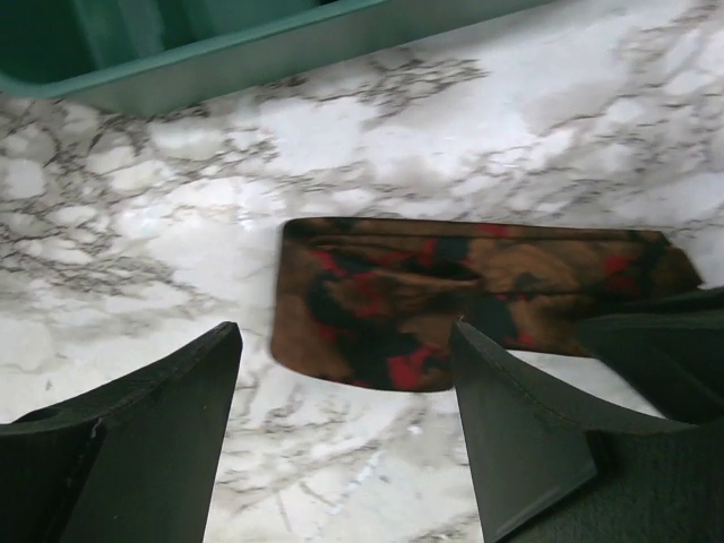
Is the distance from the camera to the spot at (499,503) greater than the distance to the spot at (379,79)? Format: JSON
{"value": false}
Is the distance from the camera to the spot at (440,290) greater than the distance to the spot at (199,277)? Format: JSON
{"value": false}
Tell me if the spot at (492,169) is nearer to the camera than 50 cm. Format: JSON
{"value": true}
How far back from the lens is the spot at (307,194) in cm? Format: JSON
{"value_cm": 24.6}
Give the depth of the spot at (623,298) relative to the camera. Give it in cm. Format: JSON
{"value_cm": 25.0}
